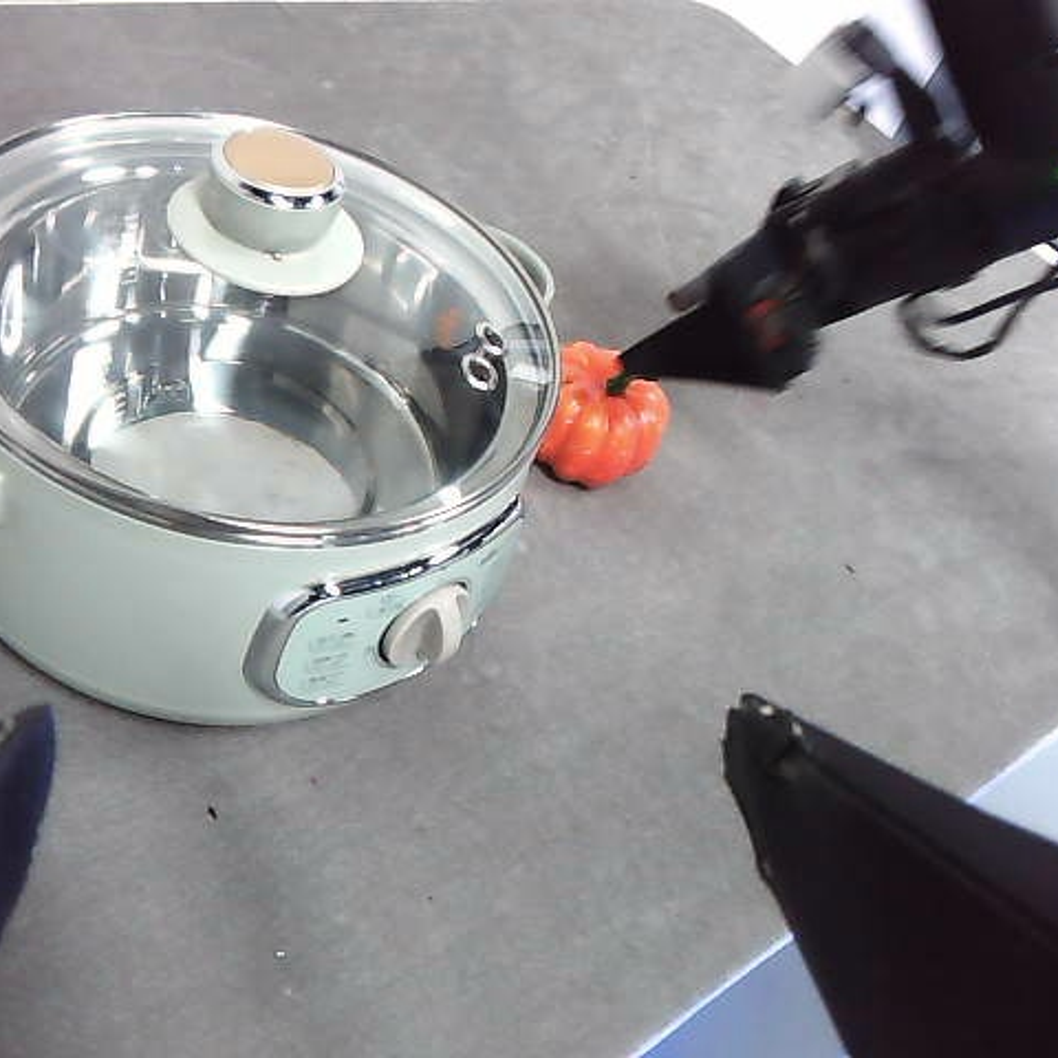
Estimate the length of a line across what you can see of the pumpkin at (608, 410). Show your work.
Real size ≈ 7.0 cm
Endpoints: (590, 486), (621, 362)
Apparent size = √((621 - 590)² + (486 - 362)²) = 128 px
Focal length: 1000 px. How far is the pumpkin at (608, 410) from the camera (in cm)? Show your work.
Depth = focal length · real size / apparent size = 1000 · 7.0 / 128 = 54.7 cm
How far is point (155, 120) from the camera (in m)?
0.432
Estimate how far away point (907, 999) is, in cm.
9.7
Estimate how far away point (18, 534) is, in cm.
33.3
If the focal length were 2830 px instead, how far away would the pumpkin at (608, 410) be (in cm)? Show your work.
Depth = focal length · real size / apparent size = 2830 · 7.0 / 128 = 154.8 cm
